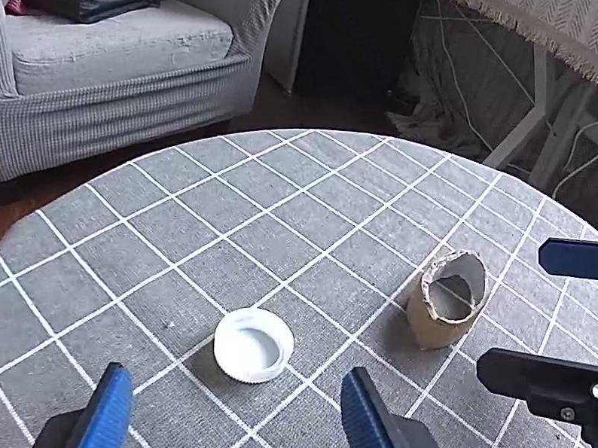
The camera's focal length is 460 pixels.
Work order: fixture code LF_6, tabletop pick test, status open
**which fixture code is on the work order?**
LF_6

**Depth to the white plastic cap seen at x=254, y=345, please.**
18.9 centimeters

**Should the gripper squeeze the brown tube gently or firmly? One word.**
Gently

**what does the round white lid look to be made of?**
Plastic, by the look of it

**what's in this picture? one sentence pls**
A round table with a grey and white grid-patterned cover holds a white lid and a short brown tube, with gripper fingers at the edges and a covered seat behind.

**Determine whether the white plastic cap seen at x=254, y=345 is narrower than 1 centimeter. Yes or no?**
No

